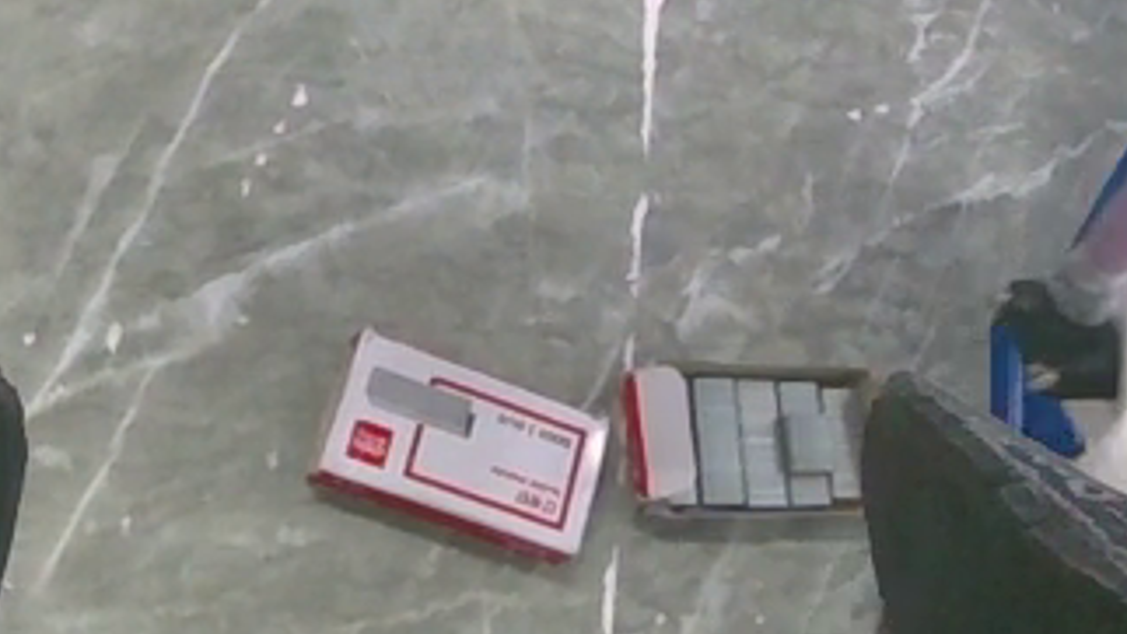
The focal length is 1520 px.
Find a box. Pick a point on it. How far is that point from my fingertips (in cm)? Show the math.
Where the fingertips would meet: pixel (435, 401), depth ≈ 14.9 cm
Box: pixel (463, 450), depth ≈ 37.5 cm
Forward = object depth − fingertip depth = 37.5 − 14.9 = 22.6 cm
Right of the fingertips ≈ -0.2 cm
Down from the fingertips ≈ 3.9 cm
Total distance = √(forward² + right² + down²) = √(22.6² + (-0.2)² + 3.9²) = 22.9 cm
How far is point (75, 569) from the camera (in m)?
0.351
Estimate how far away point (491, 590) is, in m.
0.383
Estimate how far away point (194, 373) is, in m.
0.375
